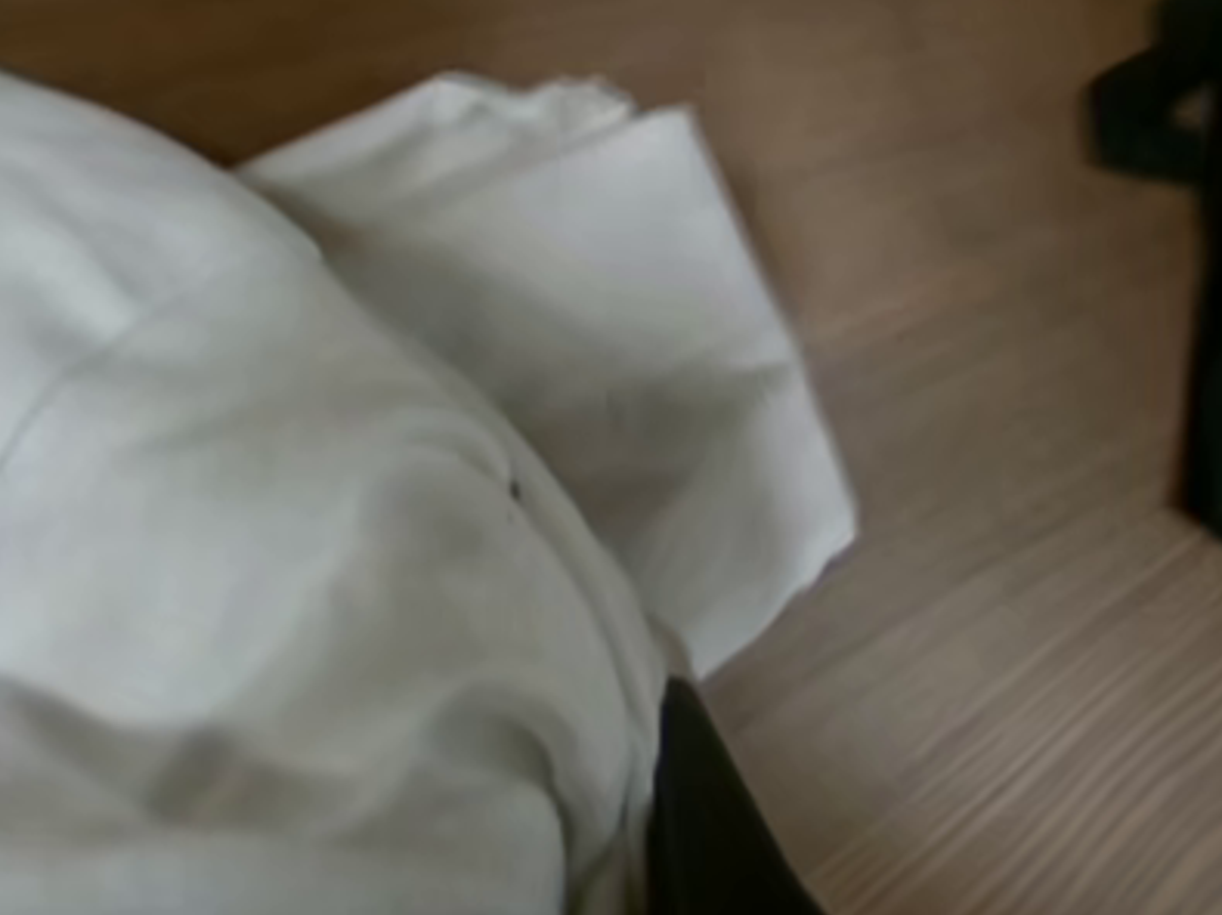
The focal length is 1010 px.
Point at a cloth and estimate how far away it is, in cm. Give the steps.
Position in the image: (521, 221)
Edges: (415, 90), (836, 551)
Span in pixels = √((836 - 415)² + (551 - 90)²) = 624 px
Actual span ≈ 15.6 cm
Depth = focal length × actual span / span in pixels = 1010 × 15.6 / 624 = 25.2 cm
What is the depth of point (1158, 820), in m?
0.35
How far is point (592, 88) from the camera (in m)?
0.26
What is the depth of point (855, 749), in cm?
28.4
